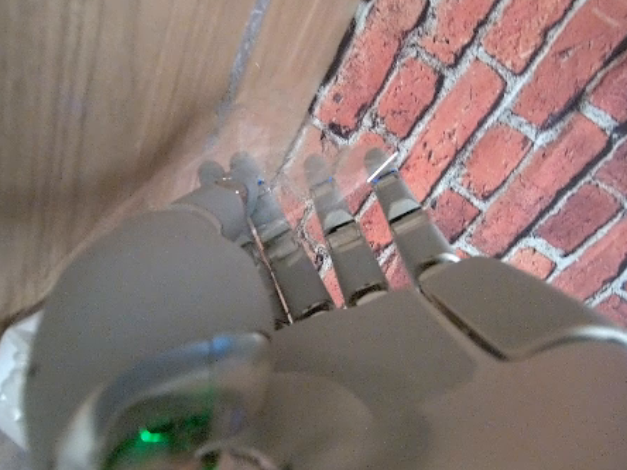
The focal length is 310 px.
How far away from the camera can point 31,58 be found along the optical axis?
84 millimetres

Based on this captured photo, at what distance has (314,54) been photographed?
341 millimetres

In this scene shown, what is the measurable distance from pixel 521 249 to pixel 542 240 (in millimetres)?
26

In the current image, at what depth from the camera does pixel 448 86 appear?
42.5 cm

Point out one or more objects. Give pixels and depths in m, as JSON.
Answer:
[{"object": "brick wall", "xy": [575, 133], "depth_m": 0.419}]

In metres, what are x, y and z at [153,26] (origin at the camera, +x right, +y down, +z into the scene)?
(-0.063, -0.075, 0.119)

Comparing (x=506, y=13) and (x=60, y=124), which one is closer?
(x=60, y=124)

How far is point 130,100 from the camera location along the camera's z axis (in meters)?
0.128

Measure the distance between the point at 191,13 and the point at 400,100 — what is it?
14.01 inches

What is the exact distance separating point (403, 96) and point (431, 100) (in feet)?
0.119

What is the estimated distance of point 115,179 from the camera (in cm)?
14.4

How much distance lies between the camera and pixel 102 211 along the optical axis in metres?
0.147

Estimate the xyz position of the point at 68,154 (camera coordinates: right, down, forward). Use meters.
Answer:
(-0.094, -0.028, 0.112)

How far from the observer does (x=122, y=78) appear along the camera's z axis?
0.118 m

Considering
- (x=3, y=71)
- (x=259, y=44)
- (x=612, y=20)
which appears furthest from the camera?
(x=612, y=20)

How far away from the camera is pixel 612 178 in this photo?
0.432m

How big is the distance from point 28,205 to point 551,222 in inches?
21.71

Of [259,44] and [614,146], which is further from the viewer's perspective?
[614,146]
